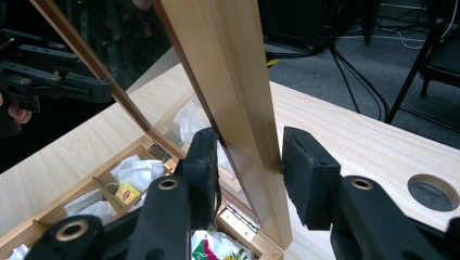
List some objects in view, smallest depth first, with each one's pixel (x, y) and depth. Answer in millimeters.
- white tea bag: [74, 207]; 266 mm
- white tea bag: [103, 210]; 267 mm
- yellow tea bag: [126, 192]; 276 mm
- black chair: [438, 60]; 788 mm

